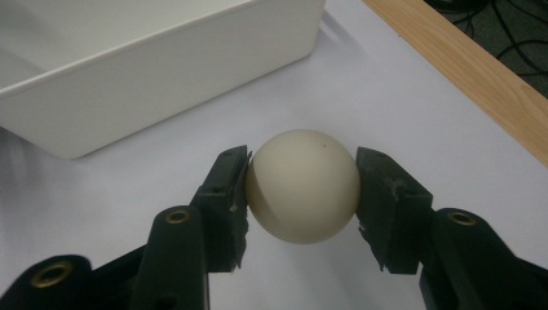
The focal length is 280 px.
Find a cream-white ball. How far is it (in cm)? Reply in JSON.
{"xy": [301, 186], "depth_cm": 8.1}
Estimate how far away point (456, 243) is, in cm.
5.9
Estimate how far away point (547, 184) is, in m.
0.245
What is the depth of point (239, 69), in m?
0.253
